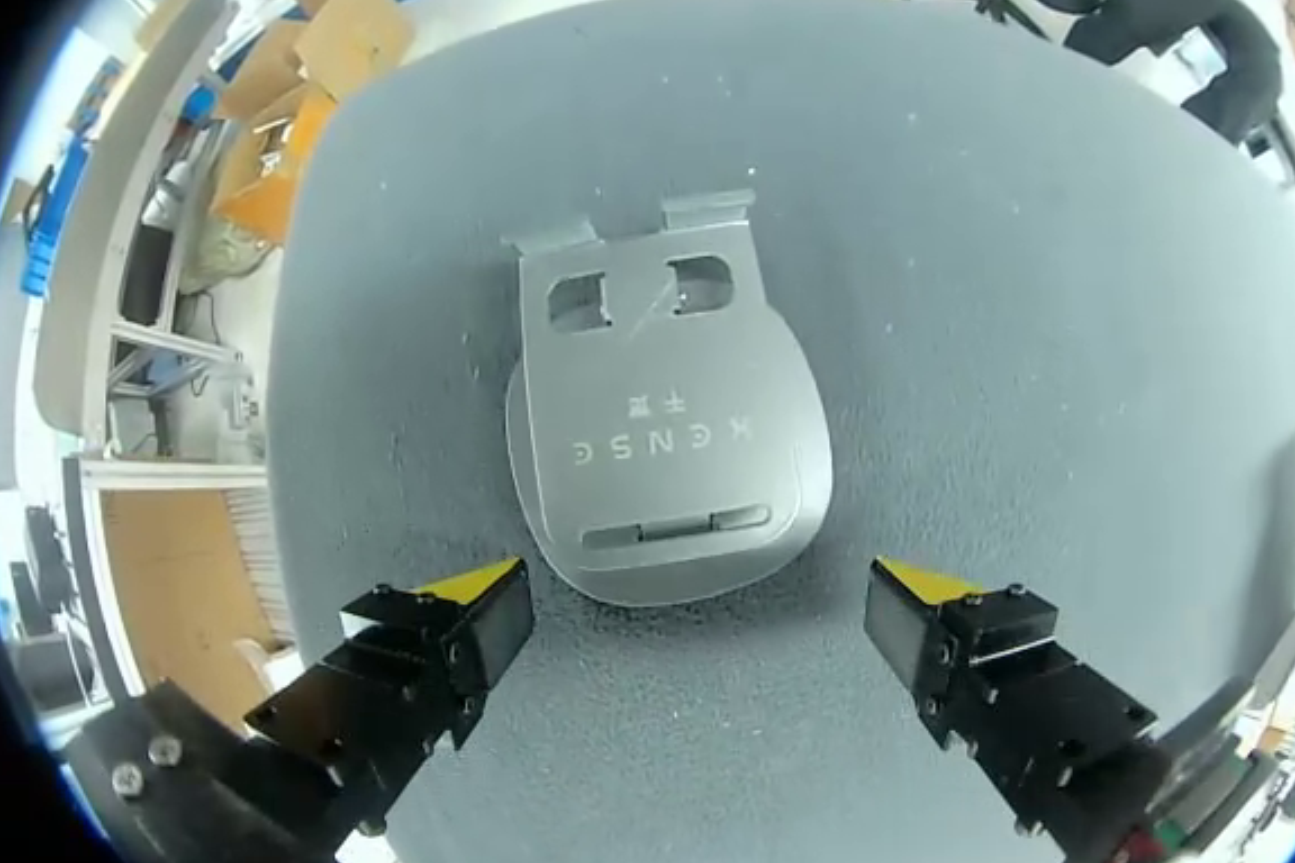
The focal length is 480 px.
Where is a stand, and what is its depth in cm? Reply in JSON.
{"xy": [666, 446], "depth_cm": 10.5}
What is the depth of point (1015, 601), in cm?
6.8
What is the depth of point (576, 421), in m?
0.106
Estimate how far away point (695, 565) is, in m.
0.124
